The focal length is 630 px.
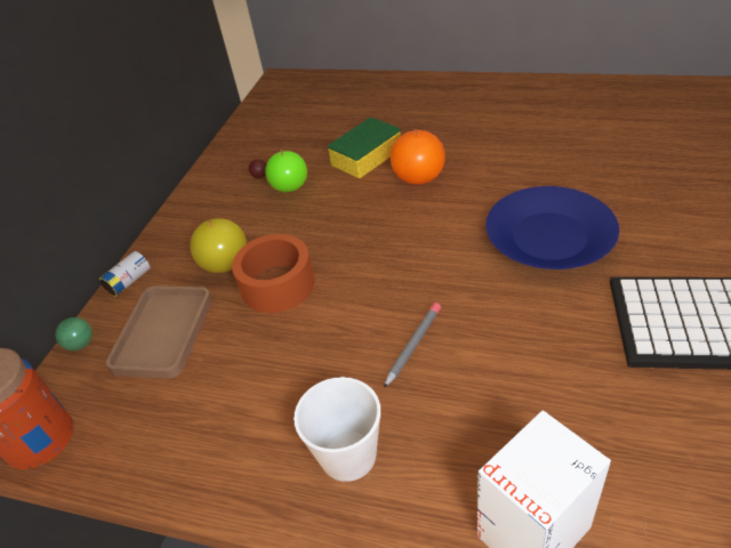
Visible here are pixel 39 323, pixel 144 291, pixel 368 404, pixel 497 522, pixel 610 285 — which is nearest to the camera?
pixel 497 522

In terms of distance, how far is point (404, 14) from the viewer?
1.170m

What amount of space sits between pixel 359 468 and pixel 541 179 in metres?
0.542

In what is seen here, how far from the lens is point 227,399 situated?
726 millimetres

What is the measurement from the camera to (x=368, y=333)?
77.2 centimetres

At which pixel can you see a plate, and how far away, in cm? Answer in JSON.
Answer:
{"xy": [552, 227], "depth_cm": 86.5}

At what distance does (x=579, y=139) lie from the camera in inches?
39.84

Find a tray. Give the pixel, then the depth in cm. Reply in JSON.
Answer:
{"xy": [160, 332], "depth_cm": 81.0}

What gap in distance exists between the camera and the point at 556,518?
465mm

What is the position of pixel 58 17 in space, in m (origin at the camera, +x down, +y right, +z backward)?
(-0.362, -0.433, -0.894)

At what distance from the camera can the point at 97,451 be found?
27.39 inches

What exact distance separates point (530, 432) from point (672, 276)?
1.250ft

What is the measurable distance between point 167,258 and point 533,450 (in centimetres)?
61.4

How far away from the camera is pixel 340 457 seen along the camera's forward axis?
1.913 feet

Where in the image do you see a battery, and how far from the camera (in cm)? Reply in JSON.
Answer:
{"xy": [125, 273], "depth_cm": 86.4}

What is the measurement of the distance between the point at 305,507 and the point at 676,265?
53.8 cm

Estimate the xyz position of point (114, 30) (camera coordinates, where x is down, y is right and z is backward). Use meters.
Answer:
(-0.388, -0.399, -1.007)

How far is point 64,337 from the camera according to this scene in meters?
0.779

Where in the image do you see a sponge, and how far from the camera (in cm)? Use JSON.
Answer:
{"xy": [363, 146], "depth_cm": 99.8}

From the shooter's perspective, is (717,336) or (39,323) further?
(39,323)

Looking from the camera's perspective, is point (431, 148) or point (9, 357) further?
point (431, 148)
